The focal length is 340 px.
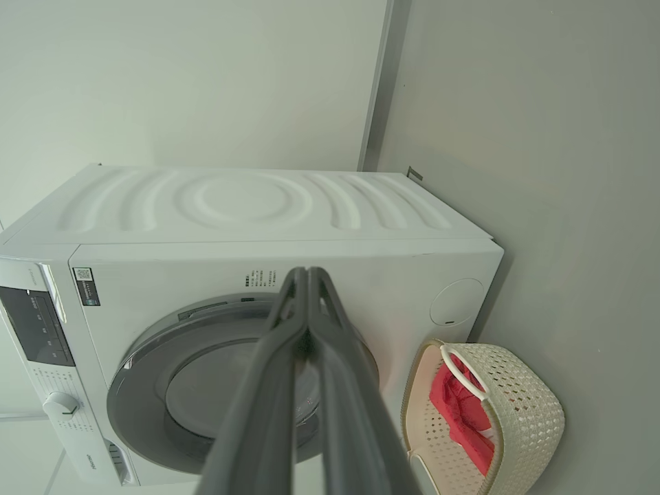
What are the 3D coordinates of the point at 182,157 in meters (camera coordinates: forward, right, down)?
(0.908, -0.405, -0.249)

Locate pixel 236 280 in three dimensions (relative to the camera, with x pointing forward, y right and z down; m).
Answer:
(0.471, -0.134, 0.048)

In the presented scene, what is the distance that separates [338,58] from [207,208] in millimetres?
538

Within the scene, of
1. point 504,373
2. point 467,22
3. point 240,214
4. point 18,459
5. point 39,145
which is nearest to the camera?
point 504,373

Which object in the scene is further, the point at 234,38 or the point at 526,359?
the point at 234,38

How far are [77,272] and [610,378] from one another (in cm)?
68.4

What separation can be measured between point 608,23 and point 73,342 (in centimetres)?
85.2

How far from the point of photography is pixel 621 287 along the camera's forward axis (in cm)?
41.3

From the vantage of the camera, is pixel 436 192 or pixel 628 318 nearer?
pixel 628 318

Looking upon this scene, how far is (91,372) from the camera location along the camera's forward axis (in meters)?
0.494

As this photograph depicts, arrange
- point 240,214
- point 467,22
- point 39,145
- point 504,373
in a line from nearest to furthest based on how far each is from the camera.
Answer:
1. point 504,373
2. point 240,214
3. point 467,22
4. point 39,145

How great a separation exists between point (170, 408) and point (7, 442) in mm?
1460

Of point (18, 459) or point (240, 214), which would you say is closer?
point (240, 214)

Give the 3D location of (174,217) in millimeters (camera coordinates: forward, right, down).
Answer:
(544, -260, -51)

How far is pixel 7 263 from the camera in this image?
15.75 inches

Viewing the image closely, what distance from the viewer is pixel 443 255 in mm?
518

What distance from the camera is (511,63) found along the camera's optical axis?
0.621m

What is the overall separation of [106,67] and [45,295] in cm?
64.9

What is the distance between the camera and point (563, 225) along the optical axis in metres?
0.498

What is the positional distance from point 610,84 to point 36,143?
1.218m

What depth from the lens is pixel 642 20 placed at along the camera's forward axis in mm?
415

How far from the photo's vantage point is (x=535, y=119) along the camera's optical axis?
563mm

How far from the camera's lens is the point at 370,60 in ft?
2.920
